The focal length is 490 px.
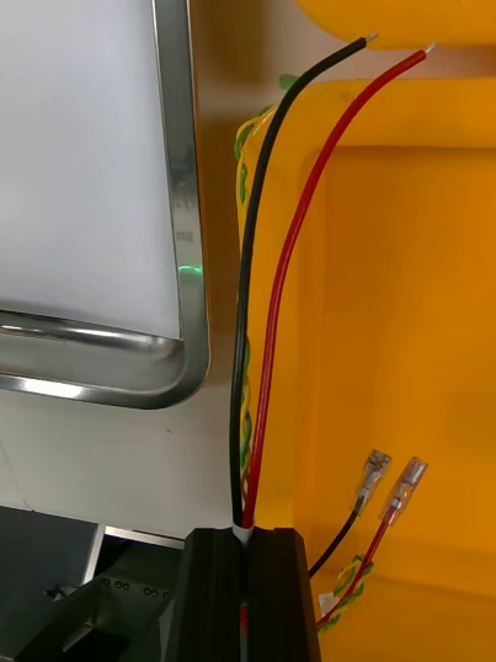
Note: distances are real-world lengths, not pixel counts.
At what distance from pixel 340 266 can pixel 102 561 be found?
0.57 metres

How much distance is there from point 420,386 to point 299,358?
0.313ft

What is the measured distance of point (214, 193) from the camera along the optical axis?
20.0 cm

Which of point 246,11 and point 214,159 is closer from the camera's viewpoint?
point 246,11

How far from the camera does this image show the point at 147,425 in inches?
11.15

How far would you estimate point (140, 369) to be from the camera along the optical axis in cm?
23.2

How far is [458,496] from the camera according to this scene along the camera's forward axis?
255 millimetres

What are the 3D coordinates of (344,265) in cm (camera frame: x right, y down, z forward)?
(4.0, -2.8, 20.2)

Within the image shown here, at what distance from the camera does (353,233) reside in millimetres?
194

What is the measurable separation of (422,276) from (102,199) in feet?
0.46

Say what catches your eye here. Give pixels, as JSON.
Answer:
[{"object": "black cable", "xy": [246, 282]}]

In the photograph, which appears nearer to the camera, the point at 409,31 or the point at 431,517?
the point at 409,31

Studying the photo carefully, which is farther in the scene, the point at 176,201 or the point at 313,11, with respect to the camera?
the point at 176,201

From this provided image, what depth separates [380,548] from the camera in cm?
28.9

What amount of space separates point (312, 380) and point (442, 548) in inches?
5.31

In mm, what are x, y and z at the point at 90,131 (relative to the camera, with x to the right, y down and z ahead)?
(-64, -81, 192)

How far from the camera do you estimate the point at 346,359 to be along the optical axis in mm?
226

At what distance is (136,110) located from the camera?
0.18m
